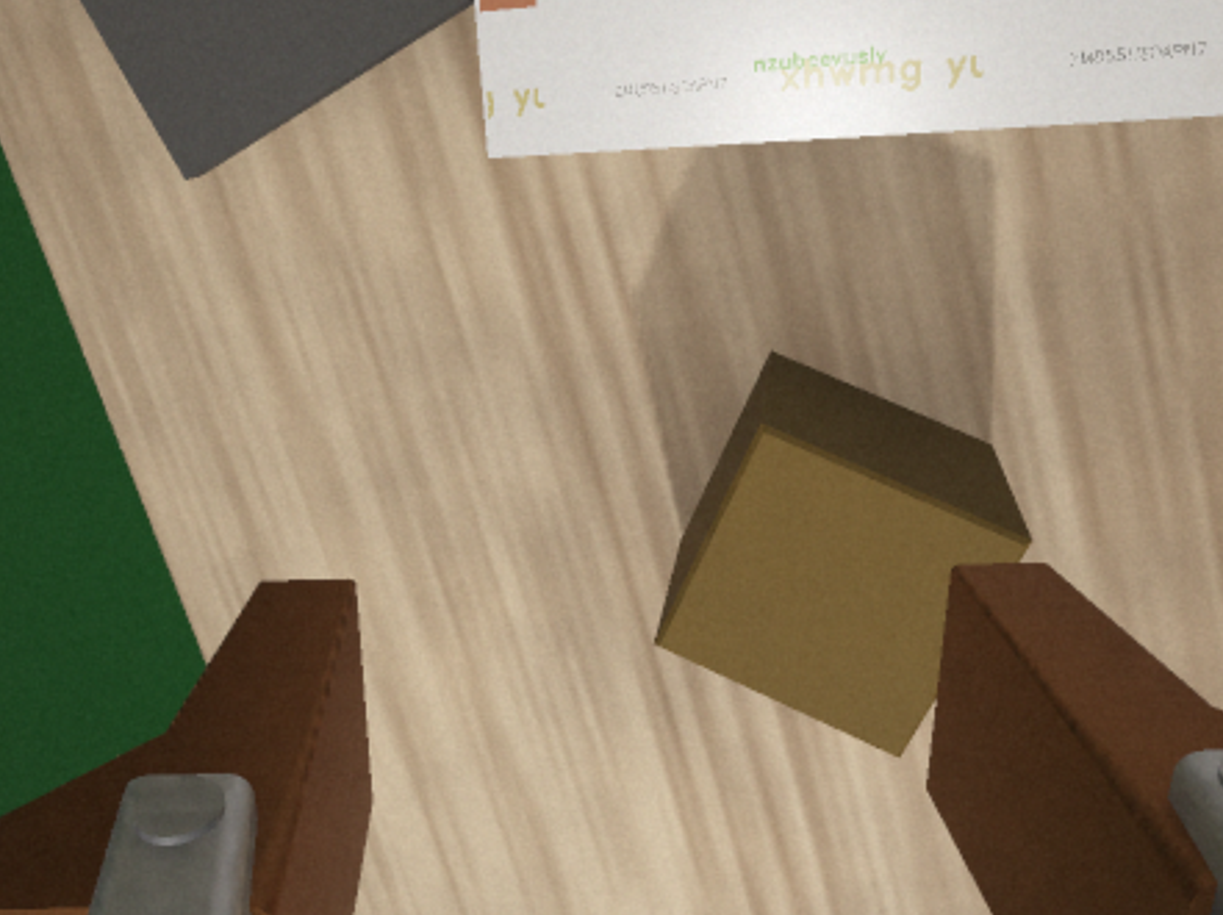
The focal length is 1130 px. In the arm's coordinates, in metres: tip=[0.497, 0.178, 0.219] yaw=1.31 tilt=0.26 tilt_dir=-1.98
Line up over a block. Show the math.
Block: at (836, 553)
Going straight down, the gripper lands at: (748, 296)
Gap right in the image ≈ 0.017 m
Gap up in the image ≈ -0.031 m
Image right, in the arm's axes = (cos(yaw), sin(yaw)) = (cos(1.31), sin(1.31)) = (0.258, 0.966)
Image up, in the arm's axes = (-sin(yaw), cos(yaw)) = (-0.966, 0.258)
Move = gap right × image right + gap up × image up = 0.017 × (0.258, 0.966) + (-0.031) × (-0.966, 0.258) = (0.034, 0.008) m
New position = tip + move = (0.497, 0.178) + (0.034, 0.008) = (0.531, 0.186) m
Distance to move = √(0.034² + 0.008²) = 0.035 m
Lined up before moving (within 0.02 m)? 0.035 ≥ 0.02, so no
